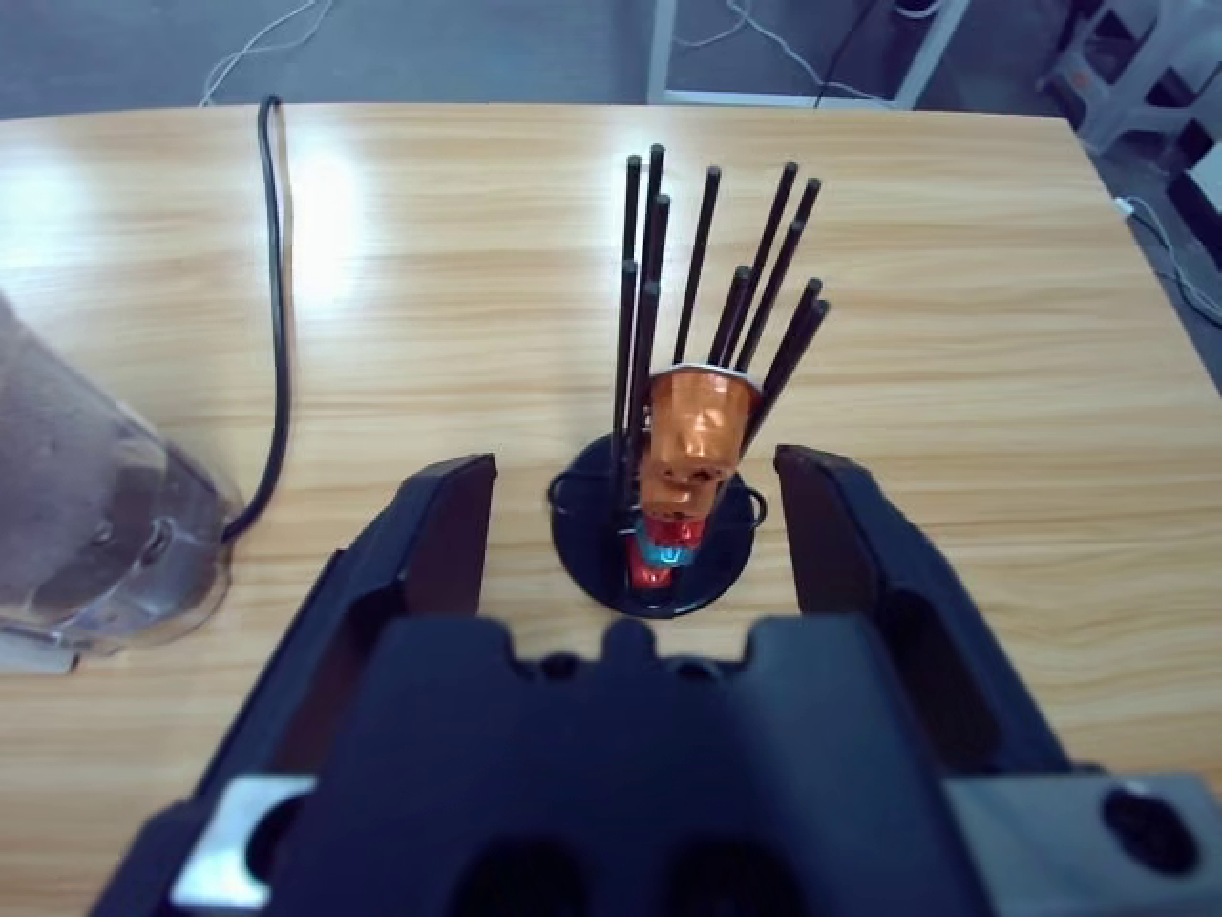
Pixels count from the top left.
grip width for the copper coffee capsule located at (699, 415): 2.4 cm.
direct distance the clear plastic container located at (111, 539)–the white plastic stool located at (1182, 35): 264.4 cm.
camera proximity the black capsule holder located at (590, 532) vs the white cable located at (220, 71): The black capsule holder.
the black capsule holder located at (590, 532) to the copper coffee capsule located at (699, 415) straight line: 16.5 cm.
